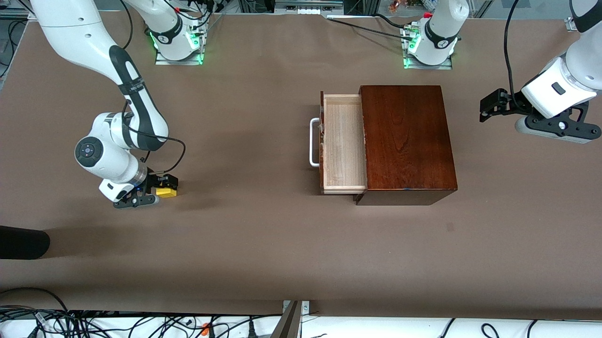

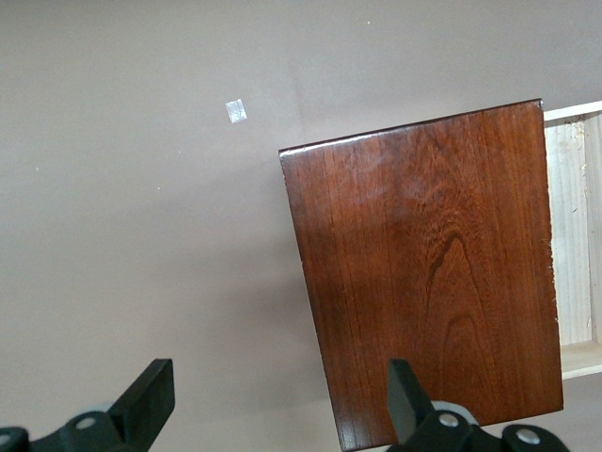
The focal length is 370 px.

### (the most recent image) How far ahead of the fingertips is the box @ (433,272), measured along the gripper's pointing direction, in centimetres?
21.0

